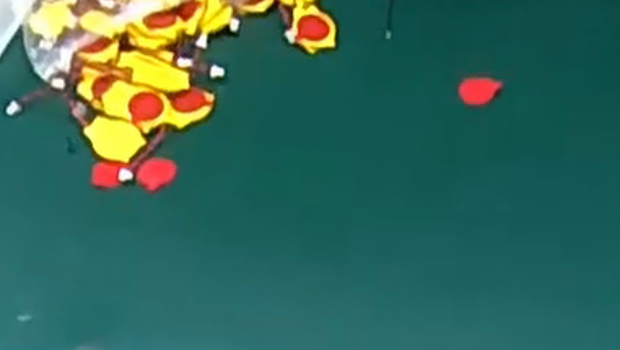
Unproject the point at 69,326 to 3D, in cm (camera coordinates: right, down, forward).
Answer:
(-9.2, 5.8, 41.0)

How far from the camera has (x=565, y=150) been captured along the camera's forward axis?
0.437m

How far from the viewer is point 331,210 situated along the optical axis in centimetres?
42.9

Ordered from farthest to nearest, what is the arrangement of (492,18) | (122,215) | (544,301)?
(492,18), (122,215), (544,301)

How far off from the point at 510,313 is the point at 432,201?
62 mm

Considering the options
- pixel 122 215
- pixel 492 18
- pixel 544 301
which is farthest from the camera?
pixel 492 18

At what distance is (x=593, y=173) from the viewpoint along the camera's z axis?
0.427 m

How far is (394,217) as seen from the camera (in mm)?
423

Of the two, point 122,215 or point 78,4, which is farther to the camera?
point 78,4

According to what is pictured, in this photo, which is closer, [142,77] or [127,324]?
[127,324]

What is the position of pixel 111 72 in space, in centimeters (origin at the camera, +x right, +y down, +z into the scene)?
(-8.9, -4.6, 48.2)

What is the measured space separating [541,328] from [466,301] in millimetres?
30

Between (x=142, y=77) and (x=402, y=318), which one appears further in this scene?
(x=142, y=77)

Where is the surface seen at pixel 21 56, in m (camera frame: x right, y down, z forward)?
(-0.135, -0.056, 0.507)

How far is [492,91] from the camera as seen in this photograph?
46.7 cm

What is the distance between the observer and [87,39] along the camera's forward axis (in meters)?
0.494

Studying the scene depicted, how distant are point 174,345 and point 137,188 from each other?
0.265 ft

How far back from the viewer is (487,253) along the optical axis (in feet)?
1.323

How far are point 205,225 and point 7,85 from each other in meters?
0.132

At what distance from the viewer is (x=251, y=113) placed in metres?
0.471

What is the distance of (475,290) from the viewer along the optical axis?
39.4 cm

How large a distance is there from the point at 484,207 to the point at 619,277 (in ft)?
0.198

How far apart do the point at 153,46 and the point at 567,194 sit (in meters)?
0.202
